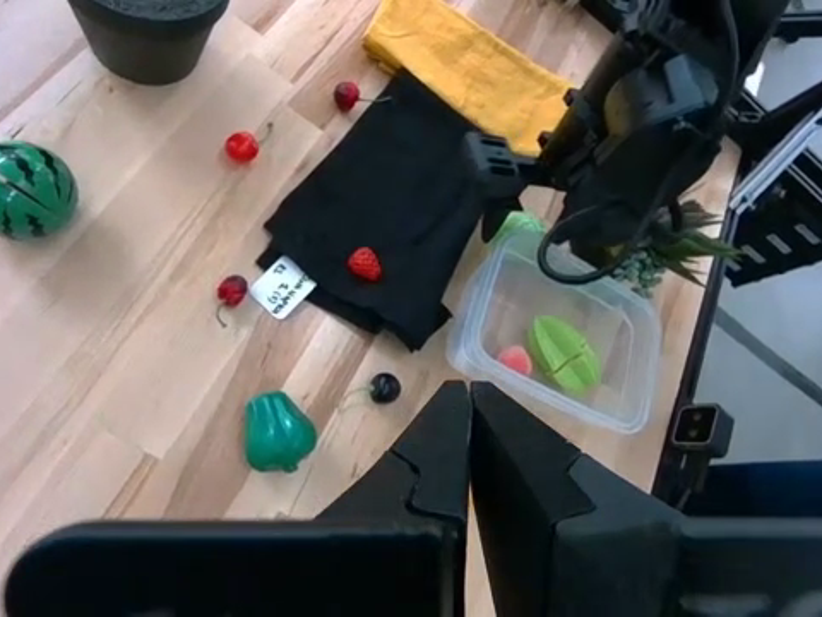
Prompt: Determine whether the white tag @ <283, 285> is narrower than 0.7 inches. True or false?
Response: false

